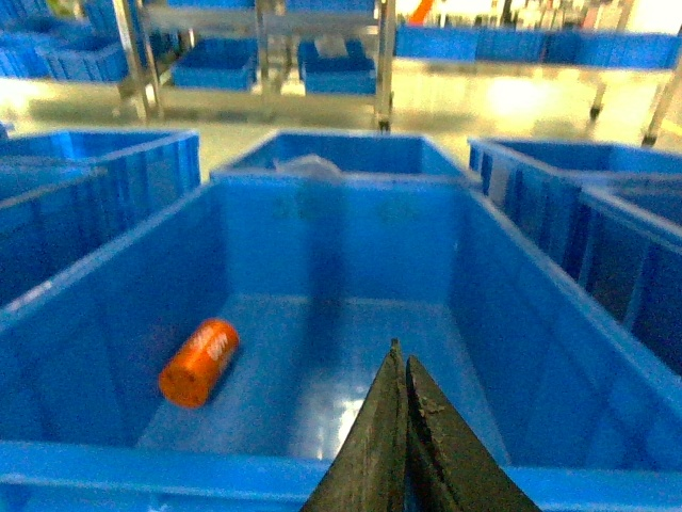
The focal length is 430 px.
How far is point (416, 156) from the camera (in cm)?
95.4
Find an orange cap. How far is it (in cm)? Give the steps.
Pixel: (199, 364)
Opposite edges: (174, 402), (224, 320)
Size in pixels = sqrt((224 - 174)**2 + (402 - 320)**2) = 96 px
True size ~ 9.0 cm
Depth = focal length * true size / size in pixels = 430 * 9.0 / 96 = 40.3 cm
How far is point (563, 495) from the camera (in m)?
0.135
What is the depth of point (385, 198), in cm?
51.4
